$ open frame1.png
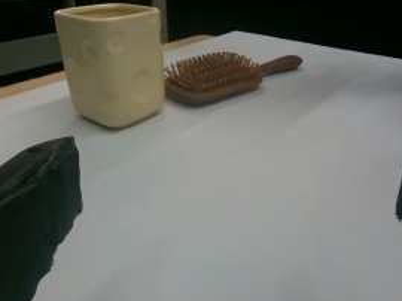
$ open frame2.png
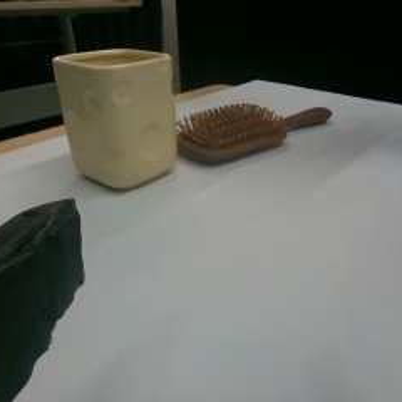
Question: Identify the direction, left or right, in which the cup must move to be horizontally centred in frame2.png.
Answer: Right.

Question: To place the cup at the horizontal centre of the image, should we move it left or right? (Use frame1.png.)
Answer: Right.

